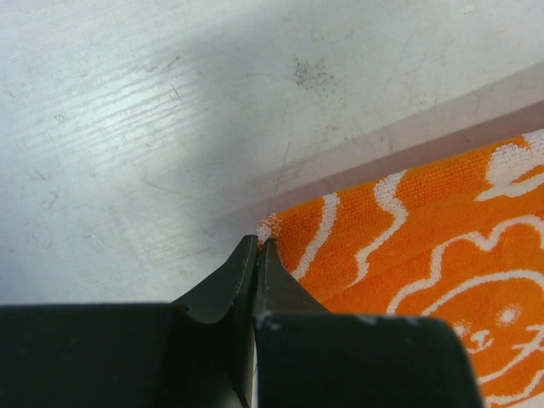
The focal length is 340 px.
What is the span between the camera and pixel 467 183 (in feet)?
0.492

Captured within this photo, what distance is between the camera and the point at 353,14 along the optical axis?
14.8 centimetres

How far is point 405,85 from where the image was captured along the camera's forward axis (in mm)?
163

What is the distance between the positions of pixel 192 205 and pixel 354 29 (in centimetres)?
11.2

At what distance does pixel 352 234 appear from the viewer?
158mm

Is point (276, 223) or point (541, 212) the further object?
point (541, 212)

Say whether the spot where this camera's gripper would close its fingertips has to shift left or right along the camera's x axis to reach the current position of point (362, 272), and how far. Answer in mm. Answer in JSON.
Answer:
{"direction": "right", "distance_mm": 54}

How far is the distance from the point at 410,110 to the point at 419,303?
0.112 m

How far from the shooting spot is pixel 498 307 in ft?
0.684

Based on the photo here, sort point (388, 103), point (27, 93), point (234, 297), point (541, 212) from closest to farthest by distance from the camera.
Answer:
1. point (234, 297)
2. point (27, 93)
3. point (388, 103)
4. point (541, 212)

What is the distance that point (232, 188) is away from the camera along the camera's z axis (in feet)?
0.548

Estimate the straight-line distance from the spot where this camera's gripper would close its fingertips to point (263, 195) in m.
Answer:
0.032

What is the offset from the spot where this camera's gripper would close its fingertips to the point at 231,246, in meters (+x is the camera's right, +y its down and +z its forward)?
(-0.015, 0.003, 0.028)

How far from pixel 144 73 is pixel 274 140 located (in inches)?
2.54

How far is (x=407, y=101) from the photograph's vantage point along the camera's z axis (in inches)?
6.52

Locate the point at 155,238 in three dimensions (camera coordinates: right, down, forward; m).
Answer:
(-0.058, 0.016, 0.170)

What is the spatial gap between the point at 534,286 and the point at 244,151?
0.197 metres

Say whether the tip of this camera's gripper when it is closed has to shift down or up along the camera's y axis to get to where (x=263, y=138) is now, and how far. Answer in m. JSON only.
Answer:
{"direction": "up", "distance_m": 0.050}

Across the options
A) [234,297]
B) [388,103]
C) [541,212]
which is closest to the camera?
[234,297]

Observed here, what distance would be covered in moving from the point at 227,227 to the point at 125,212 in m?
0.050

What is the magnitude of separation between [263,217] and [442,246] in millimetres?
102

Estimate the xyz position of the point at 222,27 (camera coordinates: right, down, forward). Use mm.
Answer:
(-21, -77, 142)

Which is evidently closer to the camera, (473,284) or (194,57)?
(194,57)

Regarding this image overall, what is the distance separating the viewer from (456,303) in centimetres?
20.2

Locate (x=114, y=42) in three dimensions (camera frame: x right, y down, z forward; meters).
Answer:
(-0.065, -0.069, 0.138)

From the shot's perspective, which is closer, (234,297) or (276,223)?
(234,297)

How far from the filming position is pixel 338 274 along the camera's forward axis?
0.172m
